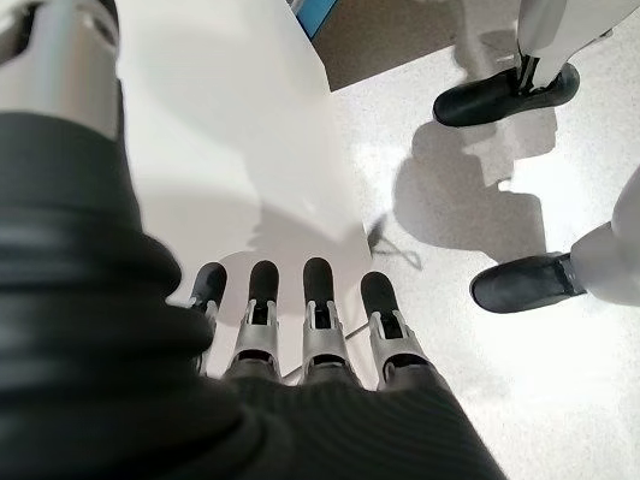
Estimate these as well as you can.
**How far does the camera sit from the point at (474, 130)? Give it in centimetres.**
60.1 cm.

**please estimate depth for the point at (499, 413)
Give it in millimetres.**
565 mm.

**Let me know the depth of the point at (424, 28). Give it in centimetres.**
63.5 cm.

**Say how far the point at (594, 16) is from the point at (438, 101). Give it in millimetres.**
277 mm.

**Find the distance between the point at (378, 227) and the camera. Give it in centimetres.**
63.6 cm.

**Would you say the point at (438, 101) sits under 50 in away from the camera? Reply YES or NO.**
YES.

